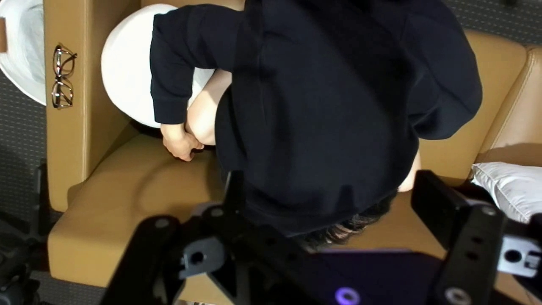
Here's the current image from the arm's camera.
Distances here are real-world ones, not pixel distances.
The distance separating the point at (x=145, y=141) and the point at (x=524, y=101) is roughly 119 cm.
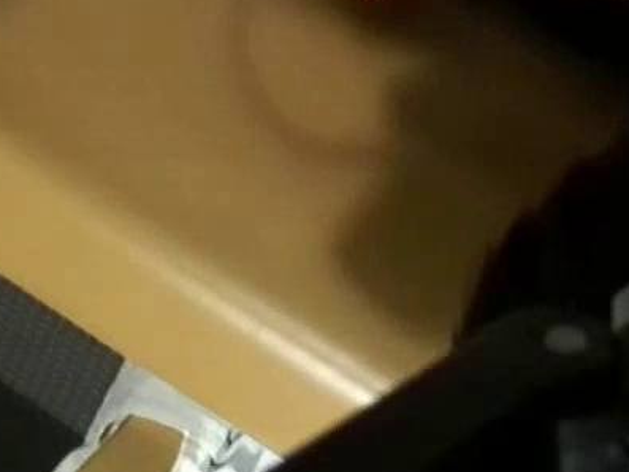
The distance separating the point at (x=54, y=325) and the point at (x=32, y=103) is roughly 137 cm.
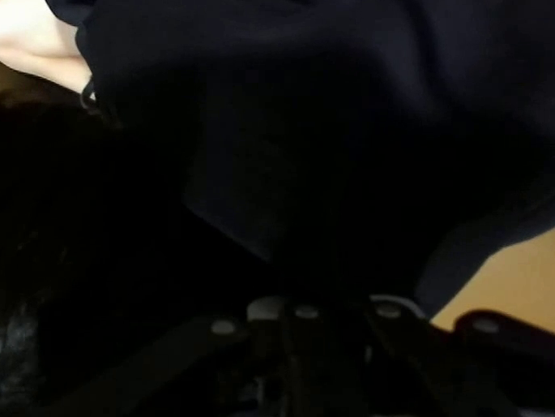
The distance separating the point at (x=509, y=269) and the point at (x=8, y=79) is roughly 82 cm.
